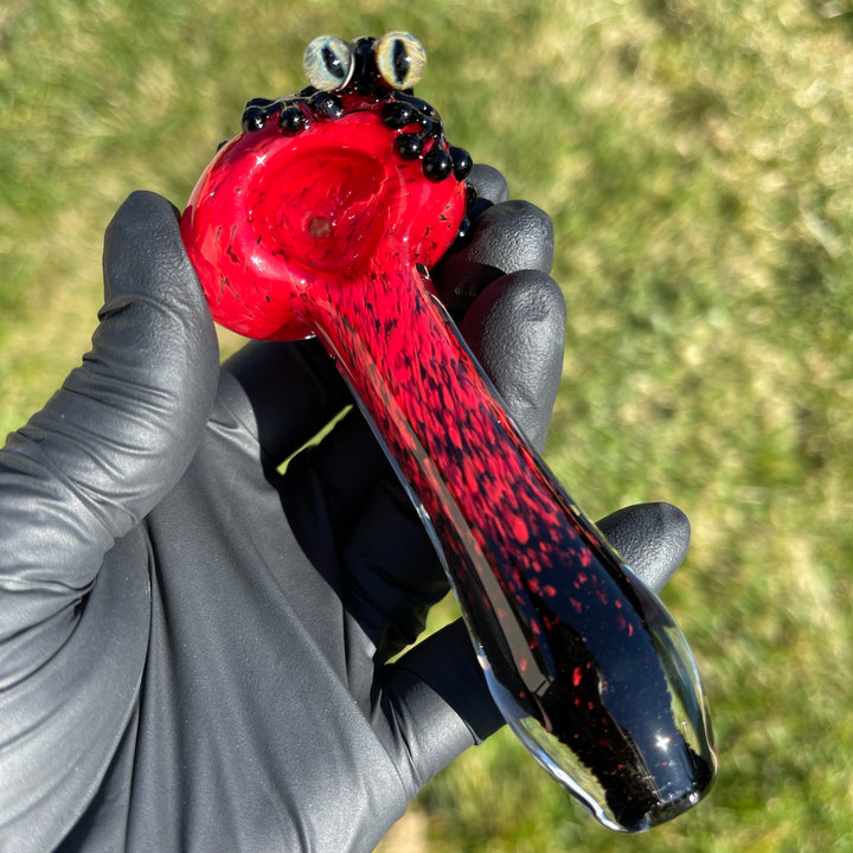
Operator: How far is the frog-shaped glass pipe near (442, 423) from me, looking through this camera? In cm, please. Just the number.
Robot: 18.9
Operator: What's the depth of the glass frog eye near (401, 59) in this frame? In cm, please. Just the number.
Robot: 18.2
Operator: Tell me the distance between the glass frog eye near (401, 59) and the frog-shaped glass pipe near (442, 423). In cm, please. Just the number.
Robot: 5.2
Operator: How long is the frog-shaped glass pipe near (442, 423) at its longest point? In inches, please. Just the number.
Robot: 4.7
